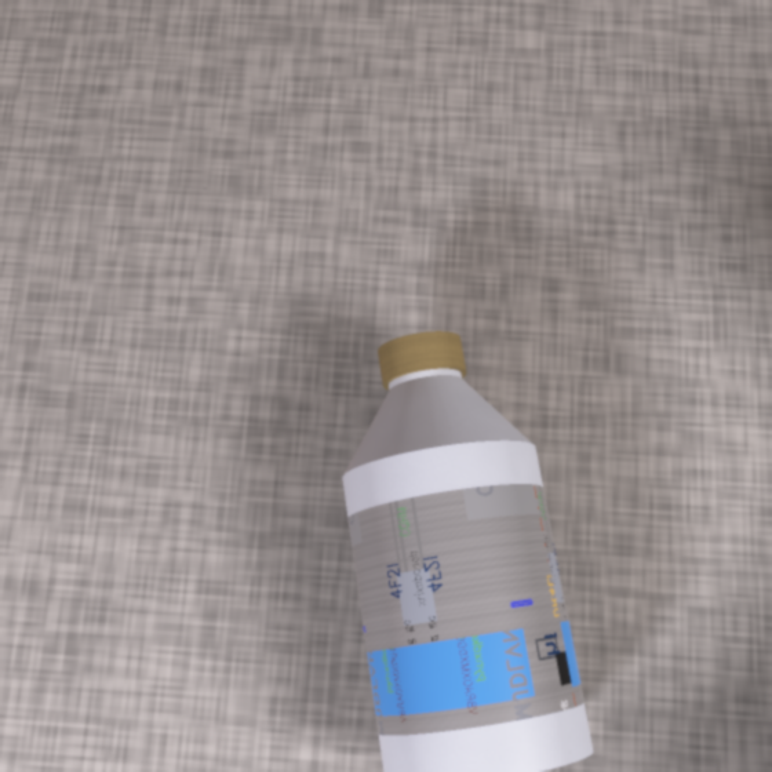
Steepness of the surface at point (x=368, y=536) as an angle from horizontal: 54°
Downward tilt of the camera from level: 76°
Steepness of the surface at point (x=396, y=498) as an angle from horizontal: 29°
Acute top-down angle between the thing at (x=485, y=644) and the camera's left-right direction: 81°
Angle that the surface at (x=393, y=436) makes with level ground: 46°
